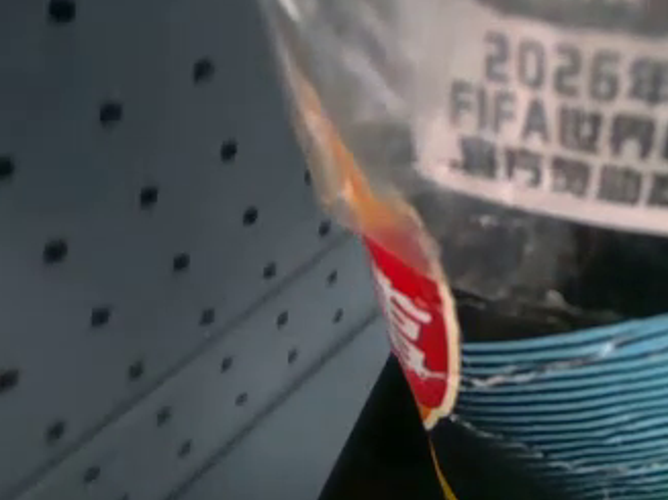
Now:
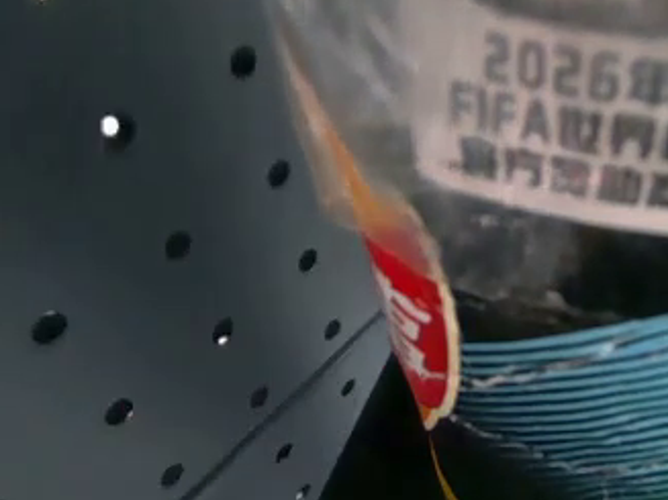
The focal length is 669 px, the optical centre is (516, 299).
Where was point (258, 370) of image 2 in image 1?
[270, 251]
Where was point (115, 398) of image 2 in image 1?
[181, 252]
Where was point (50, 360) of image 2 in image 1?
[148, 217]
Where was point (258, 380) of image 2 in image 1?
[270, 258]
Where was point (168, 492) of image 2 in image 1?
[204, 329]
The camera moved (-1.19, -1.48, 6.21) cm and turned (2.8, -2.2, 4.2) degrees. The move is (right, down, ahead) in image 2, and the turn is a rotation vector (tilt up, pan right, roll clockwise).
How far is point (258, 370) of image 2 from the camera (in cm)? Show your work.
Same point in image 1: (270, 251)
Lens distortion: small
Without the rotation = (270, 251) rotated by (-2.8, 2.2, -4.2) degrees = (298, 301)
Parallax in y = 301 - 370 = -69 px
Pixels from centre = 301 - 299 = 2 px
Depth = (focal length × move down - pixels from centre × move ahead) / parallax = (669 × (-1.48) - 2 × 6.21) / (-69) = (-990.12 - 12.42) / (-69) = -1002.54 / (-69) = 14.5 cm
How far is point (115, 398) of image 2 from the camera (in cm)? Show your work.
Same point in image 1: (181, 252)
Lens distortion: small
Without the rotation = (181, 252) rotated by (-2.8, 2.2, -4.2) degrees = (212, 309)
Parallax in x = 212 - 115 = 97 px
Pixels from centre = 212 - 516 = -304 px
Depth = (focal length × move right - pixels from centre × move ahead) / parallax = (669 × (-1.19) - (-304) × 6.21) / 97 = (-796.11 - (-1887.84)) / 97 = 1091.73 / 97 = 11.3 cm
